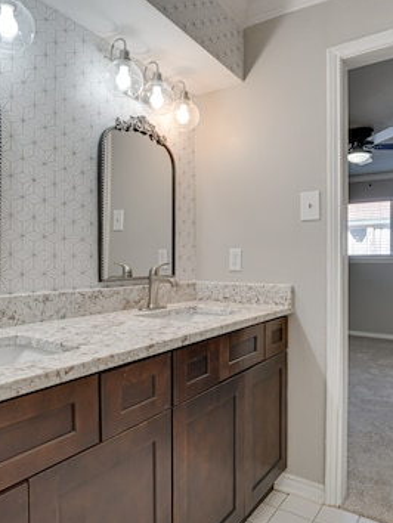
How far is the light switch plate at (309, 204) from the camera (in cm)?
188.1
